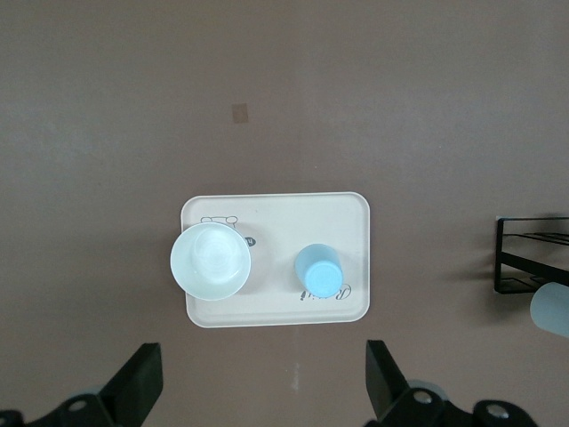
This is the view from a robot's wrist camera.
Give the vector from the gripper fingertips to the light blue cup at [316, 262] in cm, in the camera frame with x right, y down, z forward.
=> 5.2, 0.2, 32.6
